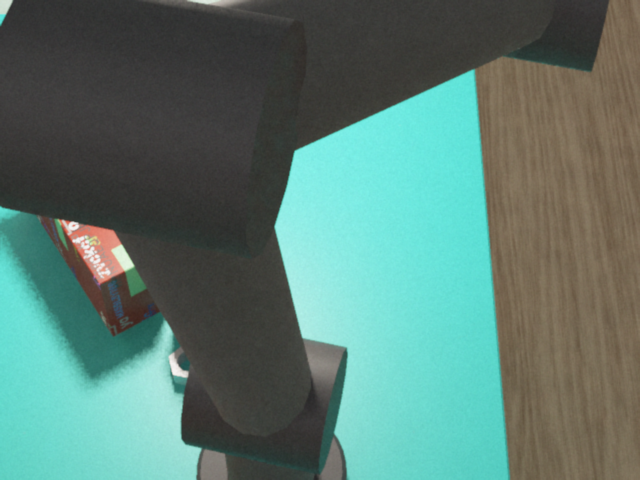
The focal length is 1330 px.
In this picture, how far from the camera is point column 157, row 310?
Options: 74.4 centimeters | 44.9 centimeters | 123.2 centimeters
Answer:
123.2 centimeters
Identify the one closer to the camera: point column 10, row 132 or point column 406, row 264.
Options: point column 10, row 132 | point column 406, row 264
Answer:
point column 10, row 132
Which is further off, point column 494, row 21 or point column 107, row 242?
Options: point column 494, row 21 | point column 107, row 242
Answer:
point column 107, row 242
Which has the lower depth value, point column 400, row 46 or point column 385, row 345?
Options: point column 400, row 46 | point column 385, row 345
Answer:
point column 400, row 46
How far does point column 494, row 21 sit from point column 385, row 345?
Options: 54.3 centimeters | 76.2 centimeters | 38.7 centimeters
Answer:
54.3 centimeters
